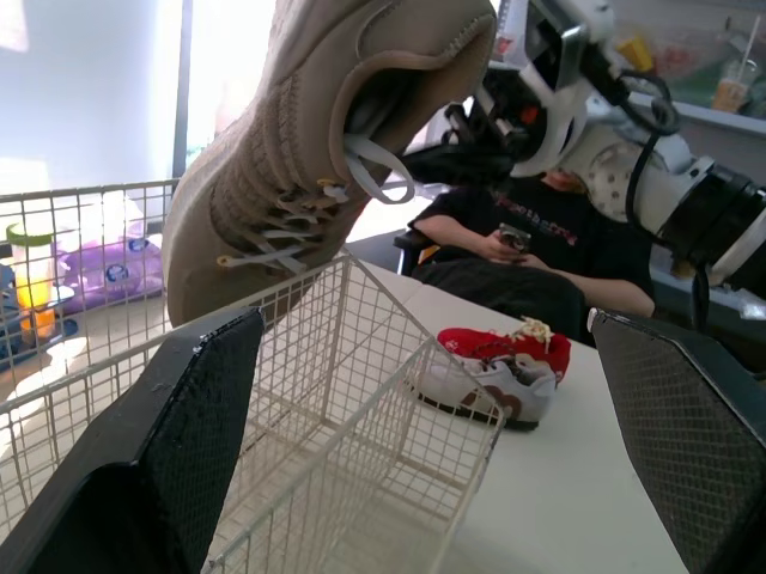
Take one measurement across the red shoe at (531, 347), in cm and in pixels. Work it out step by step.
Actual size ~ 13.0 cm
Endpoints: (467, 328), (569, 359)
Apparent size = sqrt((569 - 467)**2 + (359 - 328)**2) = 107 px
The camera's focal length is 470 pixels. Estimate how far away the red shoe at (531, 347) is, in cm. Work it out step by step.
Depth = focal length * actual size / apparent size = 470 * 13.0 / 107 = 57.1 cm
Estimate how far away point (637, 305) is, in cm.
109.1
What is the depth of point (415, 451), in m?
0.44
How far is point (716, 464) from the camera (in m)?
0.06
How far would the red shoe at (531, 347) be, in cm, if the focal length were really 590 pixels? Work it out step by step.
Depth = focal length * actual size / apparent size = 590 * 13.0 / 107 = 71.7 cm
